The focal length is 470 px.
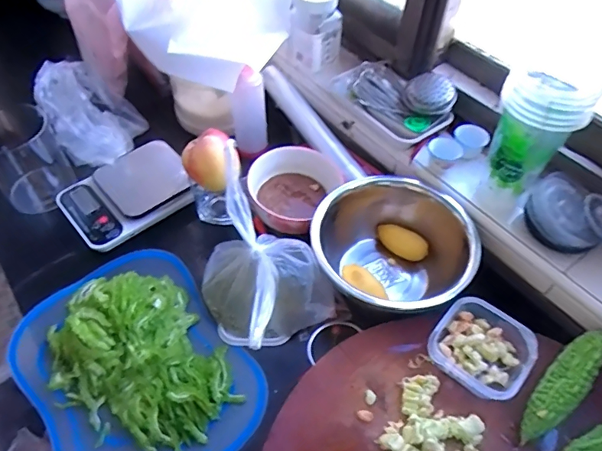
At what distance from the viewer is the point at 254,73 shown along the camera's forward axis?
26.10 inches

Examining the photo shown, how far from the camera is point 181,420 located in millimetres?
489

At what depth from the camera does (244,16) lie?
0.698 m

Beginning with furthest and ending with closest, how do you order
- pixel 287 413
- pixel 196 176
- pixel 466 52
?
pixel 466 52 > pixel 196 176 > pixel 287 413

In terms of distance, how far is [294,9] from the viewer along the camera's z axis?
72.8 centimetres

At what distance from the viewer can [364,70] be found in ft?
2.233

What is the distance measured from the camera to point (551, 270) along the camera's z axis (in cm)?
54.3

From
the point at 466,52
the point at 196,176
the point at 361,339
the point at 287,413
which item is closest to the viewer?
the point at 287,413

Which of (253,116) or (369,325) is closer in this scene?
(369,325)

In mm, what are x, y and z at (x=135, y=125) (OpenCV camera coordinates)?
(-283, -171, 801)

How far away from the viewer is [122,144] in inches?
28.42

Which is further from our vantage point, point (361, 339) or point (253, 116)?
point (253, 116)

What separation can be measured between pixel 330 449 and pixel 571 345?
10.57 inches

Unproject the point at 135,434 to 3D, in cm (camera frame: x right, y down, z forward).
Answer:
(-17.2, 21.8, 48.7)

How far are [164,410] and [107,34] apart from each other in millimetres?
634

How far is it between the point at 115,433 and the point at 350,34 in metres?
0.644

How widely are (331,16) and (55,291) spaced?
555mm

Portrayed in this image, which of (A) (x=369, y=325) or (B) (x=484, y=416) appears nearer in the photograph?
(B) (x=484, y=416)

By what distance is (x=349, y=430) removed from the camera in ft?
1.490

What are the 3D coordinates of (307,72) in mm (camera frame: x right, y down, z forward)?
(10, -246, 756)

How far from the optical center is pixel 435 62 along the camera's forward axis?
688mm

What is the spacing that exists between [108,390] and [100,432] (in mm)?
42

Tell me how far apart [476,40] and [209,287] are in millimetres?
504
